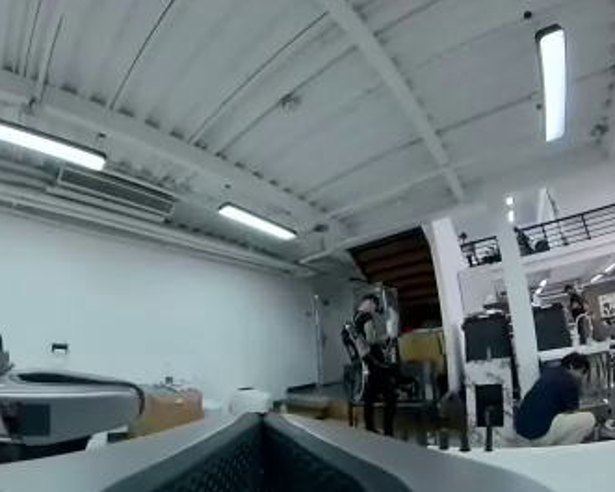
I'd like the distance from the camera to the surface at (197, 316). The surface at (197, 316) sits about 3.63 meters away.
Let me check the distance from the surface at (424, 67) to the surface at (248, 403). Roughly 4.06 meters.
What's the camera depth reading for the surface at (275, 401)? The camera is 4.15 meters from the surface at (275, 401).
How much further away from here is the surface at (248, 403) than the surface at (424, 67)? Just about 1.51 meters.
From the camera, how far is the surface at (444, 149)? The surface at (444, 149) sits about 2.75 meters away.
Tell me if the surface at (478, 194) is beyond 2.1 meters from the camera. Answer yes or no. yes
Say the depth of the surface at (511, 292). It's about 2.80 meters away.
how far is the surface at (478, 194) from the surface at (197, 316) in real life Roughly 3.98 meters.
